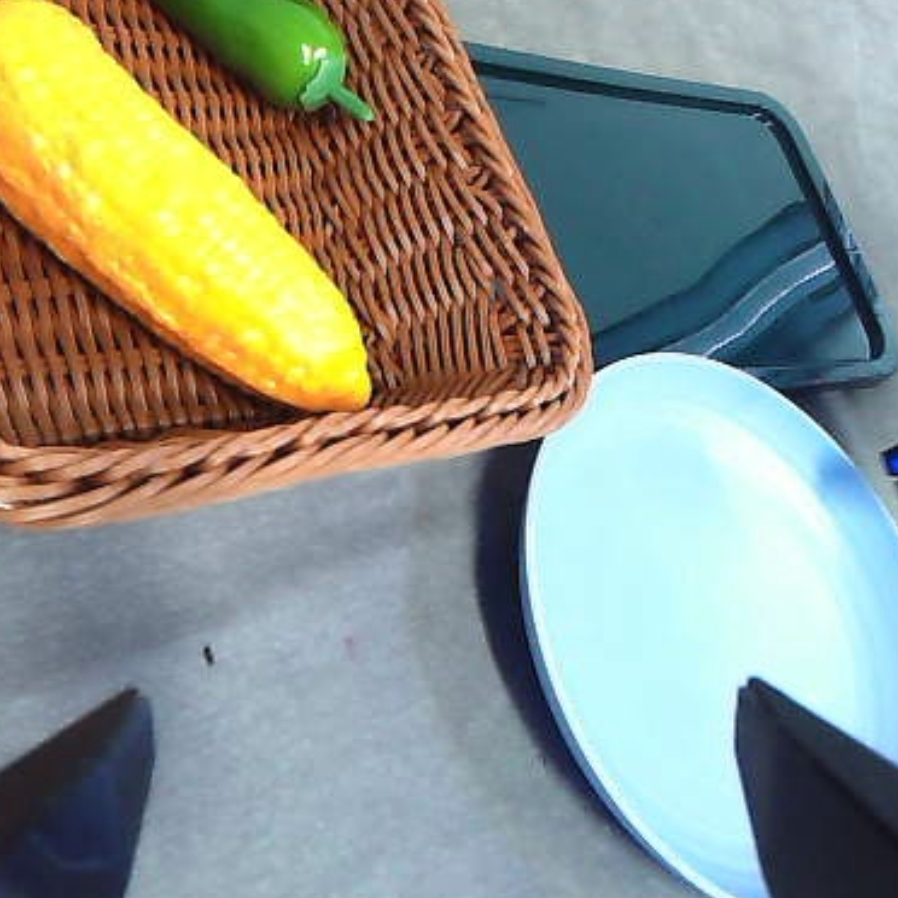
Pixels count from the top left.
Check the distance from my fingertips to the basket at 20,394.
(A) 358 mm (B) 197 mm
(B)
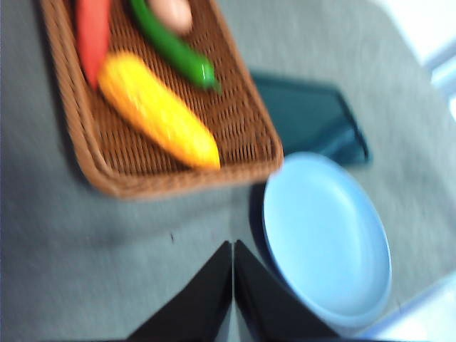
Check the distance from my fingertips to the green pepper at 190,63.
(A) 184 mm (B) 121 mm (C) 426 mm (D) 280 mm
(D)
